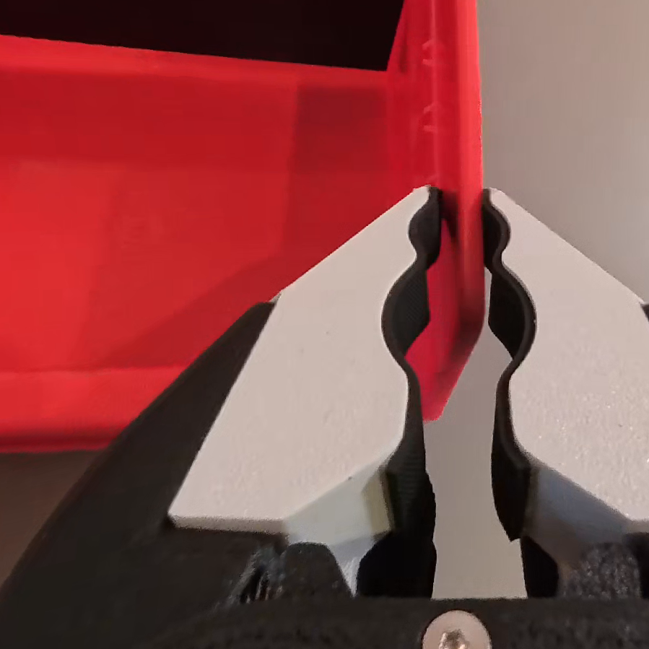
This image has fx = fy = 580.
**Camera-to-surface at 159,408 range? (in millimeters)**
87

**Find the distance between the surface at 544,508 and the camera. (in millimeters)**
69

**What is the direct line distance between the surface at 208,373 and the surface at 559,346? (in millimeters)**
51

**depth from camera for the surface at 559,346
(in millimeters)**
83

**Give me the depth of the surface at 208,373. (in millimeters)**
91

**Guess how far the surface at 447,201 is from the lens. (in millimeters)**
135

**What distance separates the surface at 471,79 from the surface at 159,408? (in millimeters)**
101

**What is the distance between the camera and the surface at 471,79? (in millimeters)**
132

